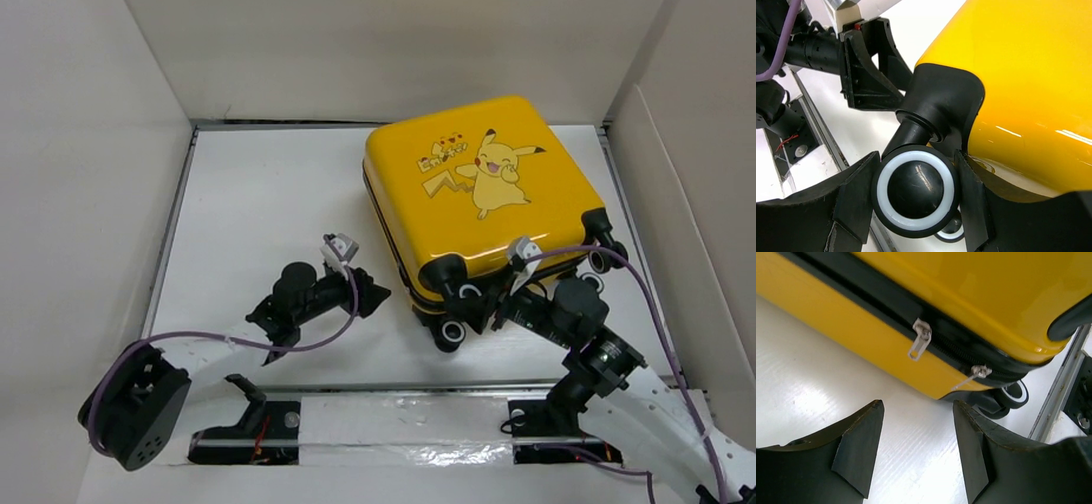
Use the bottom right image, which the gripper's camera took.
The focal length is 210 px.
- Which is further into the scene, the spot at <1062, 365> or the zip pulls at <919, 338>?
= spot at <1062, 365>
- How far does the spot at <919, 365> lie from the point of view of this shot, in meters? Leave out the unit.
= 0.207
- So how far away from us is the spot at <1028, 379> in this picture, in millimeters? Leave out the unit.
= 364
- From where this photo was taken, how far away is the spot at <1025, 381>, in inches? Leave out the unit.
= 14.1
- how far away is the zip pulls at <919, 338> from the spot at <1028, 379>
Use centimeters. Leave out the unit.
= 27.9
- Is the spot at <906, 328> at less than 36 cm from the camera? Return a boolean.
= True
